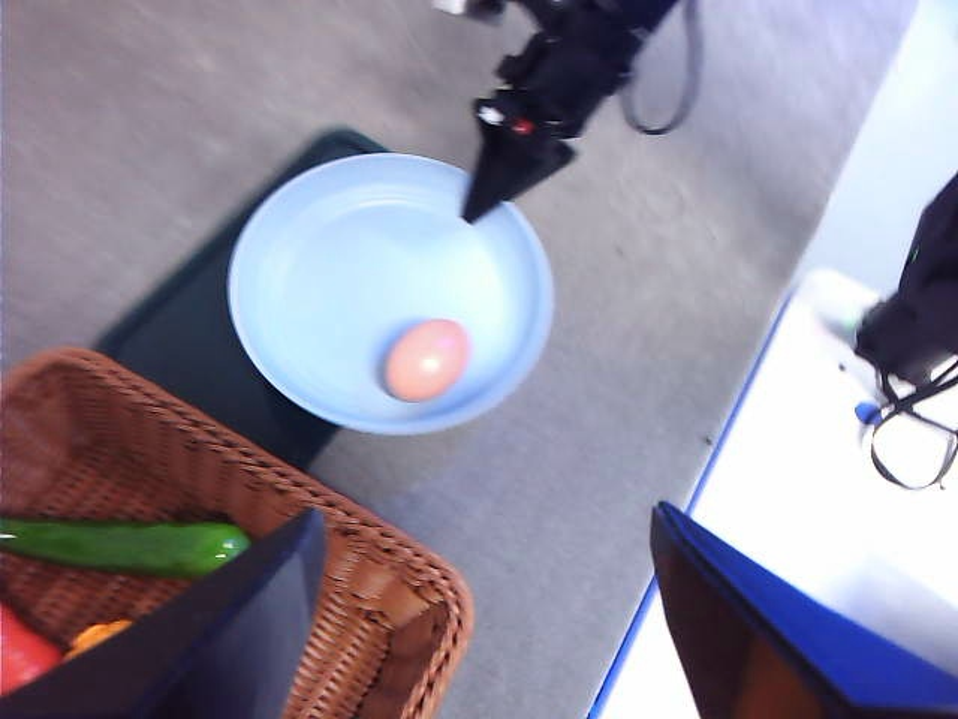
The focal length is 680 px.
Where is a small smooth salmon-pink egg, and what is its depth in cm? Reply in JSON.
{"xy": [427, 358], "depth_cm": 41.6}
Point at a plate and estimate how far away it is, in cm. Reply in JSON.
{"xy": [361, 250], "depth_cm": 46.3}
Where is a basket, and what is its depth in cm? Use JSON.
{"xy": [101, 445], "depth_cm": 42.4}
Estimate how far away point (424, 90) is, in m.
0.604
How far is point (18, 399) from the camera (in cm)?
38.3
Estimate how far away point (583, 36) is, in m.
0.391
